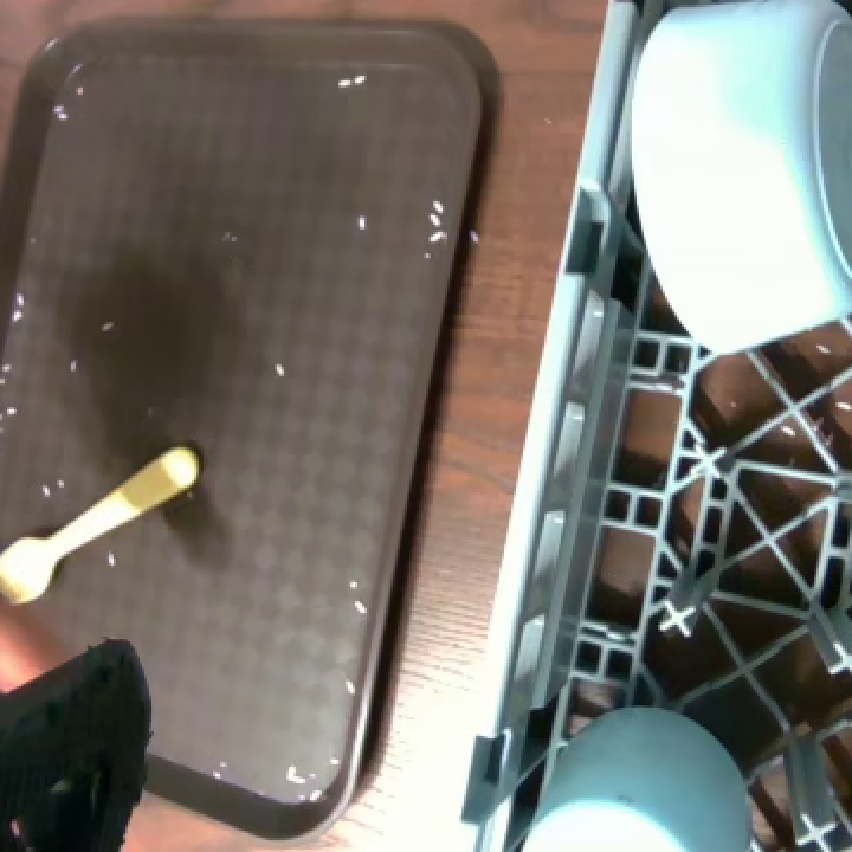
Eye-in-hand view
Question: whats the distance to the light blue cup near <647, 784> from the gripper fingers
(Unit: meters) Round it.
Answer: 0.16 m

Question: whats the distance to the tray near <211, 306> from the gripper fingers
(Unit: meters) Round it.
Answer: 0.37 m

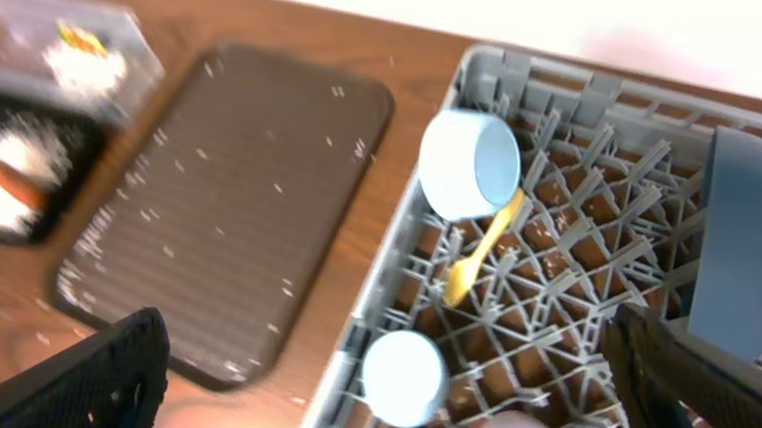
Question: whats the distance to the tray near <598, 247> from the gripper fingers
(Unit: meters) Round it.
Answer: 0.45 m

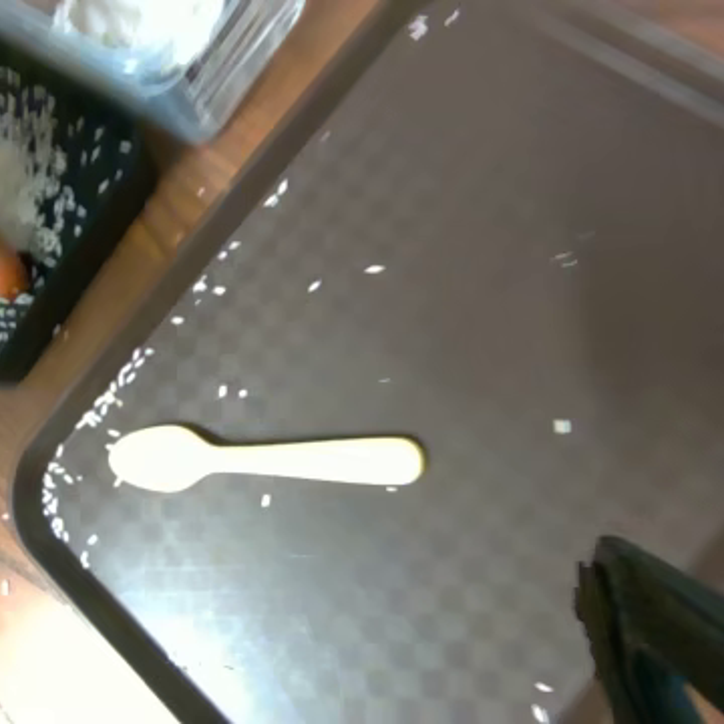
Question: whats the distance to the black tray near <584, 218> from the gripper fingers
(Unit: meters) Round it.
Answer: 0.29 m

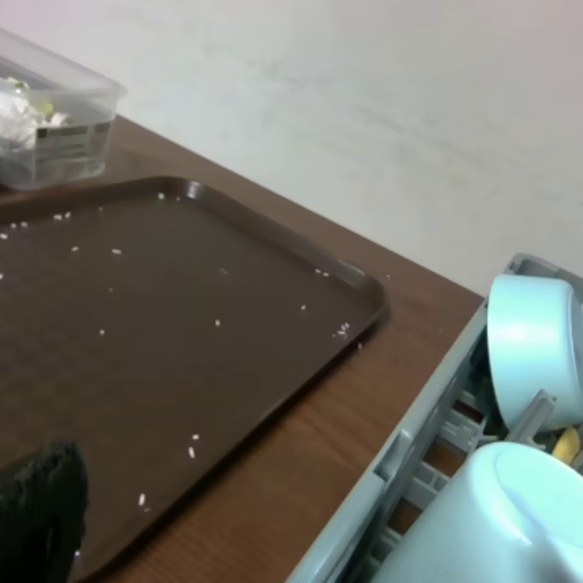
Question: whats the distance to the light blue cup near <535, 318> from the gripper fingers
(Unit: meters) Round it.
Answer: 0.28 m

